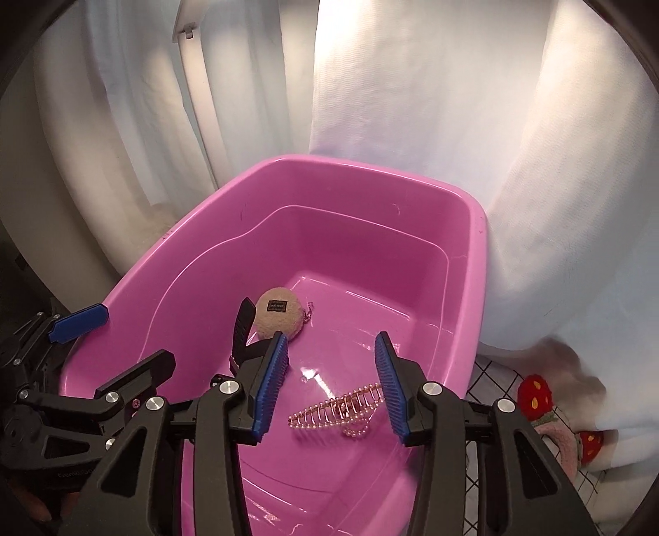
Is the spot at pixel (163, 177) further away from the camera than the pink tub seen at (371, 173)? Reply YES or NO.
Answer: YES
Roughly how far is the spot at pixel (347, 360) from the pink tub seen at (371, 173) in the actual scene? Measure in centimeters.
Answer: 22.0 cm
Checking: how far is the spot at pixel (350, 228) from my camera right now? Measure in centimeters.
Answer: 30.1 cm
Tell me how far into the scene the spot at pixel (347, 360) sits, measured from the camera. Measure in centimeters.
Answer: 30.6 cm
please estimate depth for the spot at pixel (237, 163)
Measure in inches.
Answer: 14.2 in
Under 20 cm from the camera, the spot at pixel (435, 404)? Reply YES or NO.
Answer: YES
